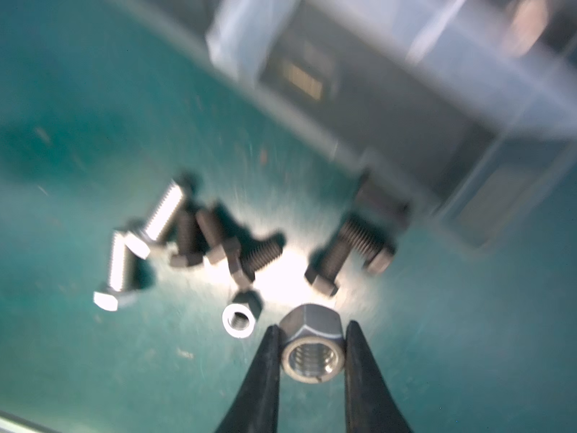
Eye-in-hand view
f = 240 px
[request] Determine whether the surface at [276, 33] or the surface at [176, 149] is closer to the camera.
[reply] the surface at [276, 33]
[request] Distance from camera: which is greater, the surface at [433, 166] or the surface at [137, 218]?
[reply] the surface at [137, 218]
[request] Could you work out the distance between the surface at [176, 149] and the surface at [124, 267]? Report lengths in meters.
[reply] 0.089 meters
